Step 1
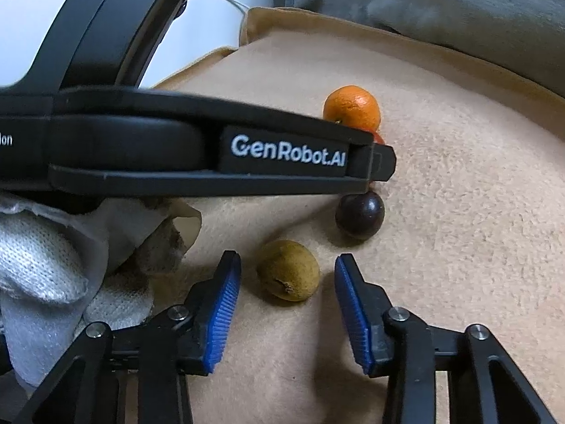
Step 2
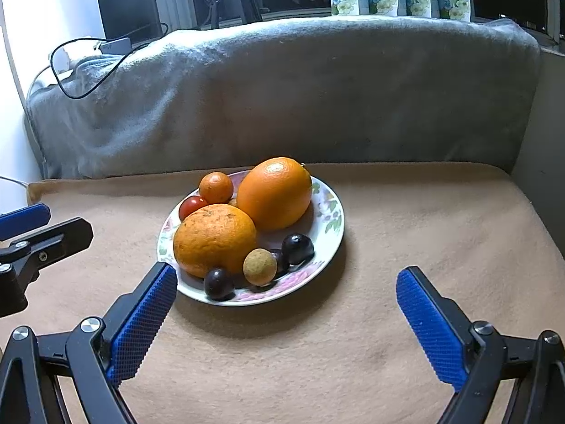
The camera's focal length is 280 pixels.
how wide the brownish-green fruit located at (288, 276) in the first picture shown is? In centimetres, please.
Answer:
2.8
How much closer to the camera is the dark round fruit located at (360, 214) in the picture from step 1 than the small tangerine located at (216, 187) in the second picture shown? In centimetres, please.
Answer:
15.7
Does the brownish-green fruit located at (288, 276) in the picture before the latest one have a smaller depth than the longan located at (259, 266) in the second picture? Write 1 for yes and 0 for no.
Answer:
1
